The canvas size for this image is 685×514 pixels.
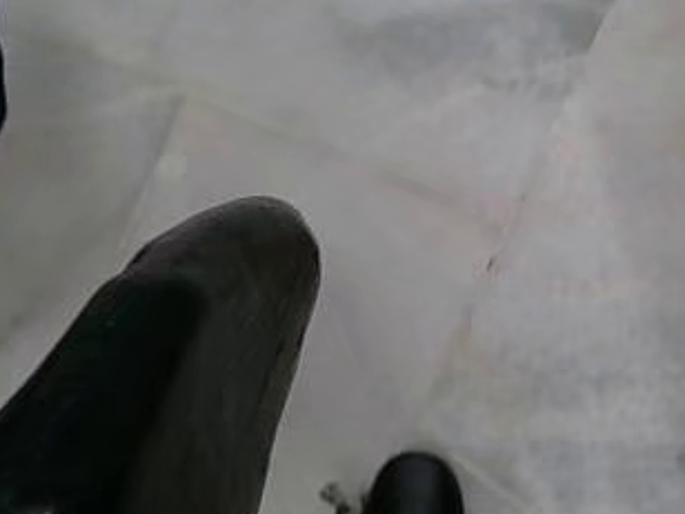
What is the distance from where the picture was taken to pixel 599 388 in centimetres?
63.5

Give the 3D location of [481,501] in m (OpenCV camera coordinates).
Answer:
(0.100, 0.175, 0.638)

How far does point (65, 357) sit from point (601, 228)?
0.625 meters

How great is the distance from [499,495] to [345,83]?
1.076ft

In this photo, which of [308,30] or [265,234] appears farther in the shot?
[308,30]

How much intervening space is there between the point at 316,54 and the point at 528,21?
0.165 m

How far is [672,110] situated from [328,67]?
0.872 ft

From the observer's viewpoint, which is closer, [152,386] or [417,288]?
[152,386]

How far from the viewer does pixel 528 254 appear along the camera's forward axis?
662 millimetres

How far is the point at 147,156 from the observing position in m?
0.716

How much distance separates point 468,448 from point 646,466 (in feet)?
0.422

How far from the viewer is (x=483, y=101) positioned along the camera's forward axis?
0.678 m

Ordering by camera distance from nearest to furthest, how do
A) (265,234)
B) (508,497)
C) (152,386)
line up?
(152,386) < (265,234) < (508,497)

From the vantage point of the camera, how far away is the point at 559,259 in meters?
0.658

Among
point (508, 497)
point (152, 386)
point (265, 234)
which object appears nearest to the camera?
point (152, 386)

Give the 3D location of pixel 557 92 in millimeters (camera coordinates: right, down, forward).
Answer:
(164, -126, 671)

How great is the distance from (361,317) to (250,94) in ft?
0.629

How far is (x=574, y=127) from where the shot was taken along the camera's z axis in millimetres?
666

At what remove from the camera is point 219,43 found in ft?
2.352

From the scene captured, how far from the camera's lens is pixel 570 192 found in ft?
2.170

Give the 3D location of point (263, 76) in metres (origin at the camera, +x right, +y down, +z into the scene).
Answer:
(-0.059, -0.139, 0.708)

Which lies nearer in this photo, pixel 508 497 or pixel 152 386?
pixel 152 386

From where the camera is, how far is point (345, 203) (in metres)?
0.686
